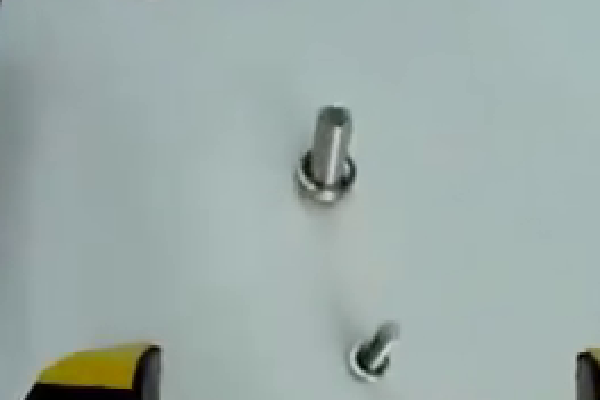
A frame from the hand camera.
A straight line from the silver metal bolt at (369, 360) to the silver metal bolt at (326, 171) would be 4.3 inches long.
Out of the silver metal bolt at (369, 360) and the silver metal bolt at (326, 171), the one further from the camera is the silver metal bolt at (326, 171).
